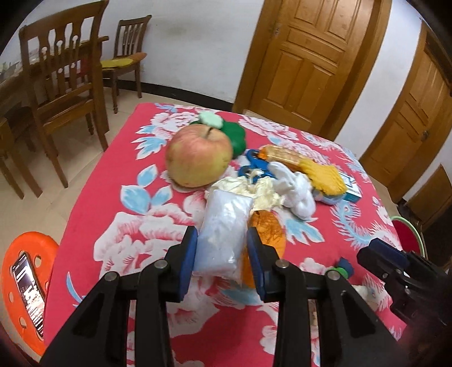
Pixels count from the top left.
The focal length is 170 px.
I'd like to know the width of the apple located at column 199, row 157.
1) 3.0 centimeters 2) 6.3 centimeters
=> 2
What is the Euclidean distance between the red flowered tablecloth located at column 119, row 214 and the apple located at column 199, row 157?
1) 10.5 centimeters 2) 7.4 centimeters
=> 1
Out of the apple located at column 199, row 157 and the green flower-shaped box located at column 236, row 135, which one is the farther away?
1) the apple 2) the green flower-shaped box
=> 2
